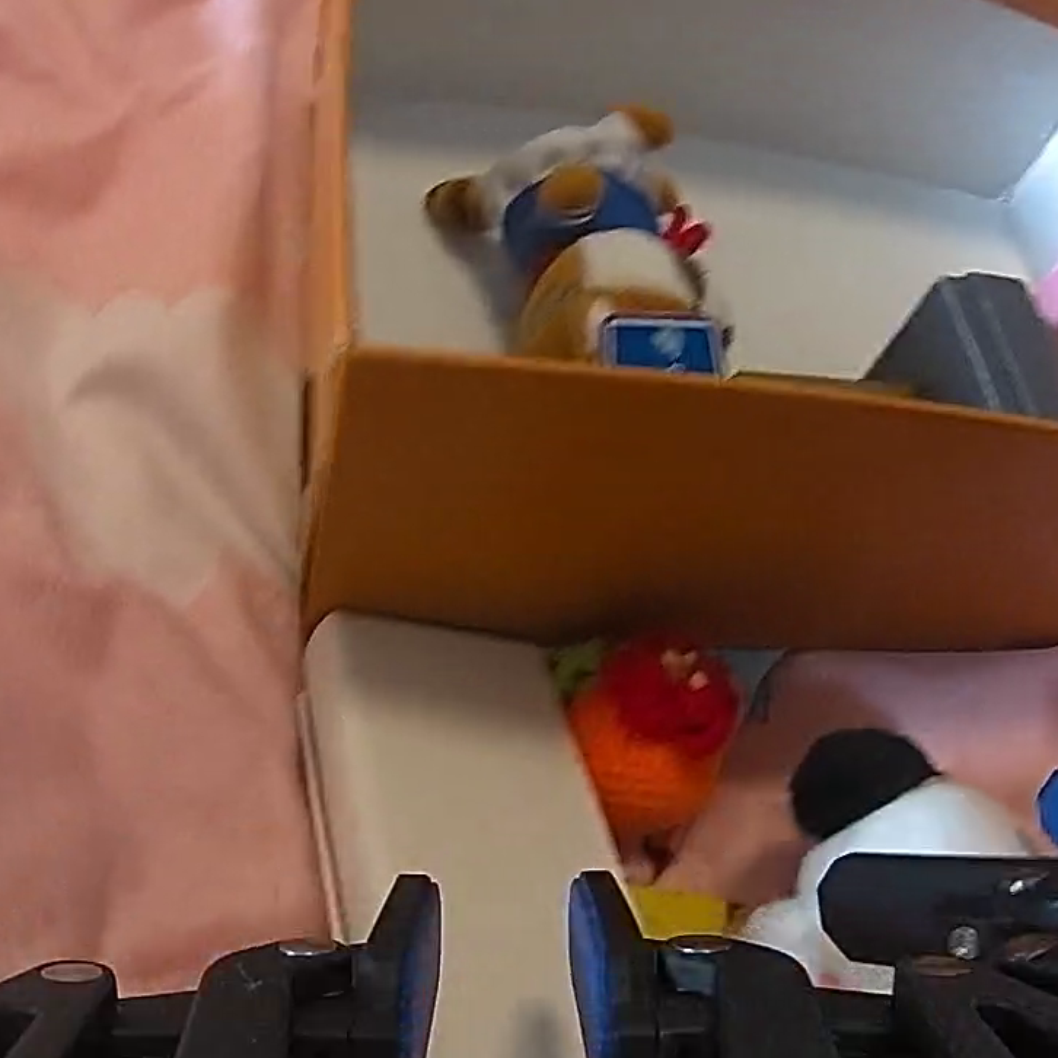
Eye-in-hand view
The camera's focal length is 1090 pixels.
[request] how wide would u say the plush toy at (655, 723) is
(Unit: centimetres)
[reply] 4.1 cm.
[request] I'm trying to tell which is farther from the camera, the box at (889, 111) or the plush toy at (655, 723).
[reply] The box.
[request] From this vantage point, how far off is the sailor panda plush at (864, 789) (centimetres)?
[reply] 23.4 cm.
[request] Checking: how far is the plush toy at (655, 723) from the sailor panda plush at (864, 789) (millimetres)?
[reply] 54 mm.
